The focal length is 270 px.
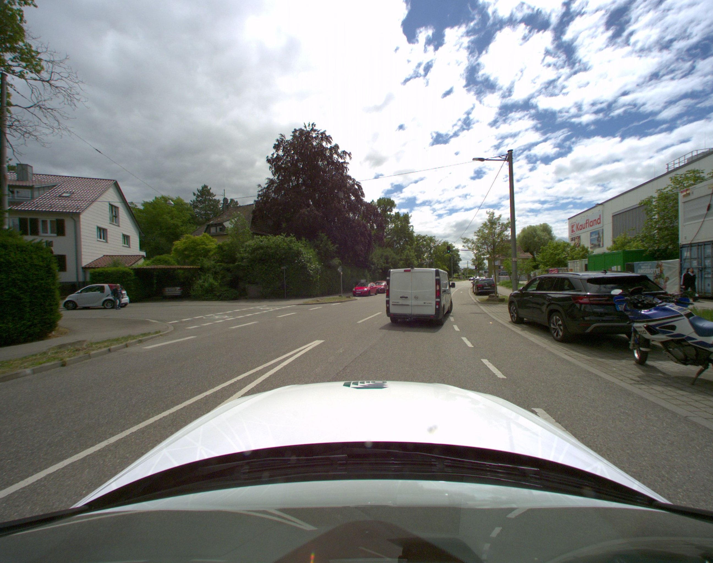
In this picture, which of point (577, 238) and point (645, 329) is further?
point (577, 238)

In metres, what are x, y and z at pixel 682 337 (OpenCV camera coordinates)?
(4.58, 0.81, 3.81)

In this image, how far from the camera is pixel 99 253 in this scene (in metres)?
24.4

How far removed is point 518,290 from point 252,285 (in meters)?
20.4

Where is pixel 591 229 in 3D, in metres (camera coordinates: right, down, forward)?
(35.32, -7.66, 40.91)

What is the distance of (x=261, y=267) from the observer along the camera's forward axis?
75.9ft

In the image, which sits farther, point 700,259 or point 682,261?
point 682,261

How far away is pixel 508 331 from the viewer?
7.83 meters

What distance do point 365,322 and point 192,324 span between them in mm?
7368

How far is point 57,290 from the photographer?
27.9 ft

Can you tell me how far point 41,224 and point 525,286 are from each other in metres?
33.8

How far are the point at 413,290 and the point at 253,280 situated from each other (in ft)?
59.1

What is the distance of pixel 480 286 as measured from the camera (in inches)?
913

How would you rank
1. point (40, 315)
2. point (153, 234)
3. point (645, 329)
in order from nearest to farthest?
point (645, 329) → point (40, 315) → point (153, 234)

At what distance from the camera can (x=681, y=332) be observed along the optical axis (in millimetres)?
3810

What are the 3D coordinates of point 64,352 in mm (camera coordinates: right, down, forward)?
(-6994, 1691, 6275)

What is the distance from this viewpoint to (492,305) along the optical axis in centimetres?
1476

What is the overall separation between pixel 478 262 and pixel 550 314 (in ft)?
115

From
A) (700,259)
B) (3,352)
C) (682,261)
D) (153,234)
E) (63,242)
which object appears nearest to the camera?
(3,352)

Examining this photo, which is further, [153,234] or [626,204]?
[153,234]

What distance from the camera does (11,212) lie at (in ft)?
26.8

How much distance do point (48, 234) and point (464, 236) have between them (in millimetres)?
32377

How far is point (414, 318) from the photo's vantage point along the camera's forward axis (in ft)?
28.3
